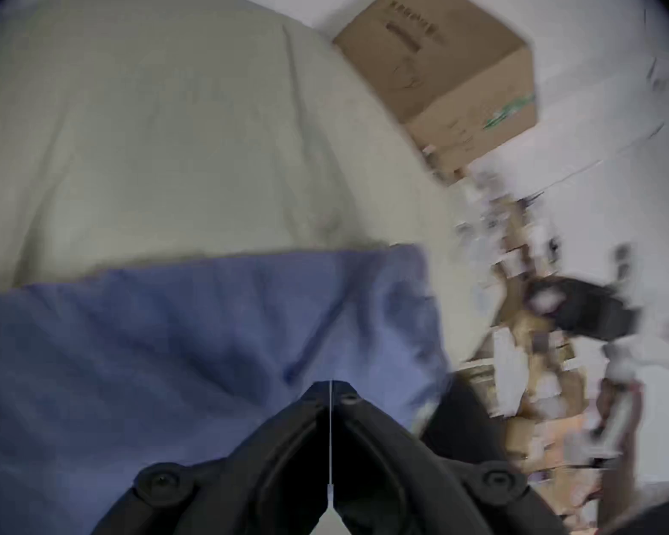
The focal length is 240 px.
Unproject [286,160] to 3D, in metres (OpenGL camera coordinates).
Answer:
(-0.045, 0.102, -0.214)

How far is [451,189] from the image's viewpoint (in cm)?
69.6

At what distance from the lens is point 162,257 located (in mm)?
113

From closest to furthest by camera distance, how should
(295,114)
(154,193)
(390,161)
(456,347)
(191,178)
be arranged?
(154,193) → (191,178) → (295,114) → (456,347) → (390,161)

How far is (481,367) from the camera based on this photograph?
0.73 meters

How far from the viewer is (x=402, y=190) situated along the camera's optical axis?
1.315 feet

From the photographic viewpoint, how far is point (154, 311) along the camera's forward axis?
102mm

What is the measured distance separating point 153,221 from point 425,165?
0.70m

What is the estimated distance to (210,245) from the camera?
13.7 cm

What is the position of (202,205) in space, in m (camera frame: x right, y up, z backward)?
(-0.086, 0.041, -0.141)

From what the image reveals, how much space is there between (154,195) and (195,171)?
36 mm

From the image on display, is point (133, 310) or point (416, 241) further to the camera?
point (416, 241)

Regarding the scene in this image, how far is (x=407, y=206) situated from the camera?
0.39 m

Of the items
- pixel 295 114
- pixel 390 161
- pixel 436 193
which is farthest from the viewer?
pixel 436 193

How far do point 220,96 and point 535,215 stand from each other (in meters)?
2.56

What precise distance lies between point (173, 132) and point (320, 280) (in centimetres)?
16.4

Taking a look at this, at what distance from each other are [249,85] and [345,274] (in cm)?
24.4

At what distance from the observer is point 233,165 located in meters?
0.17

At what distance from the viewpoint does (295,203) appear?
0.658 ft

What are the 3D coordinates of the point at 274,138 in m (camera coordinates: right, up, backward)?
(-0.058, 0.128, -0.214)

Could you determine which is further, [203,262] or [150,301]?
[203,262]

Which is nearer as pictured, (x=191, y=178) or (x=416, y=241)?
(x=191, y=178)

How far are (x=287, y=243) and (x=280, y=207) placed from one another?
3.2cm
